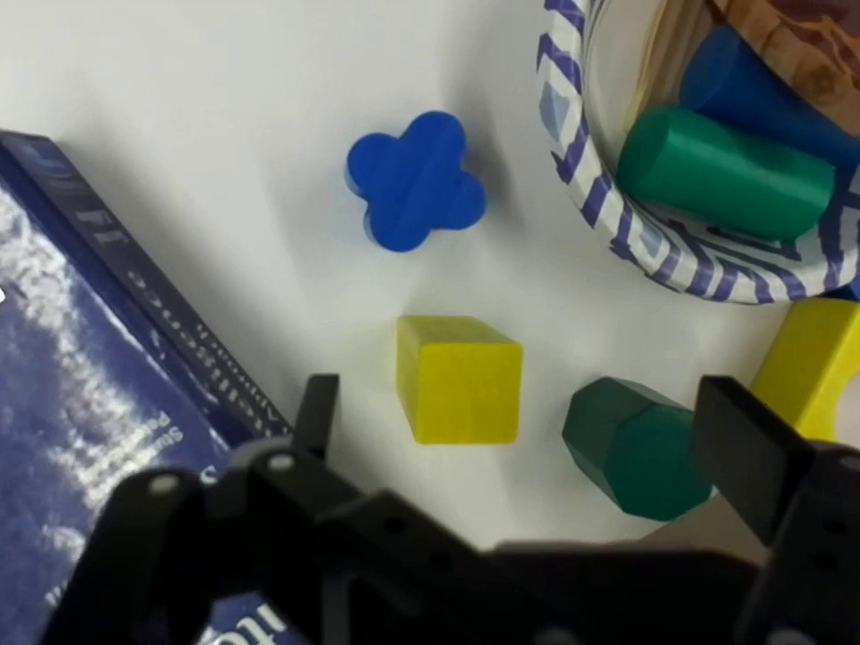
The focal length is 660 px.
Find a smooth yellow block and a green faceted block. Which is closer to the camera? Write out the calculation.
Smooth yellow block: pixel (468, 391), depth ≈ 19.5 cm
Green faceted block: pixel (655, 467), depth ≈ 21.6 cm
Depths: 19.5 < 21.6
Closer: smooth yellow block
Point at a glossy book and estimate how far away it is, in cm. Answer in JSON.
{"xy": [28, 411], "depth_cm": 18.8}
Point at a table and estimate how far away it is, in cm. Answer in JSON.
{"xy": [242, 54], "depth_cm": 22.6}
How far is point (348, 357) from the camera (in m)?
0.25
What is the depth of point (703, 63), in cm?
22.2
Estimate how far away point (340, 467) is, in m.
0.25
